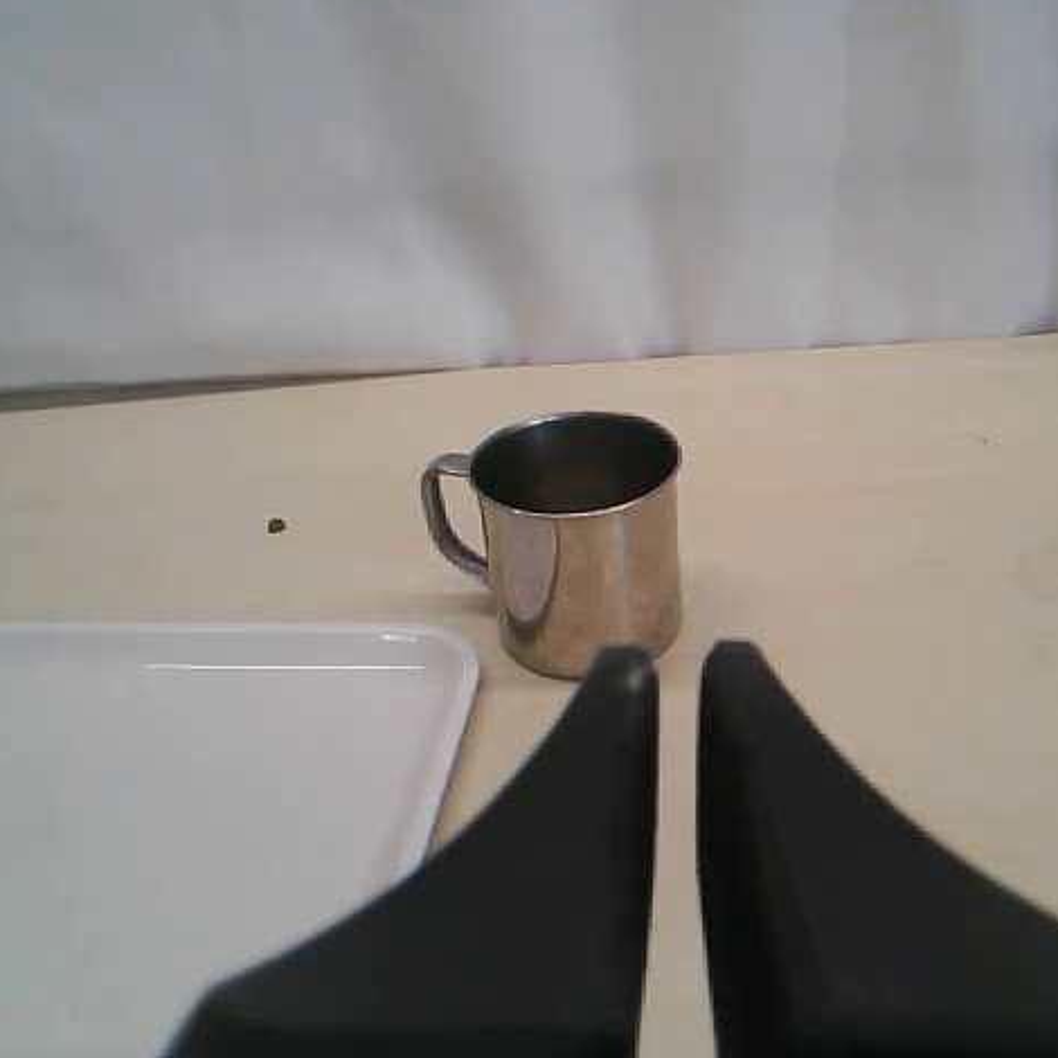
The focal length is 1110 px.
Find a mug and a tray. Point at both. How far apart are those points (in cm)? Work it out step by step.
Mug: at (579, 568), depth ≈ 40.6 cm
Tray: at (158, 804), depth ≈ 38.7 cm
Difference across the image ≈ 16.5 cm
Depth difference = 40.6 - 38.7 = 1.9 cm
Distance = √(difference across the image² + depth difference²) = √(16.5² + 1.9²) = 16.6 cm
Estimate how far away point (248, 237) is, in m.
0.647
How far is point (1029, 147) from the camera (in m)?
0.644
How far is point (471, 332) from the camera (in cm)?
69.3
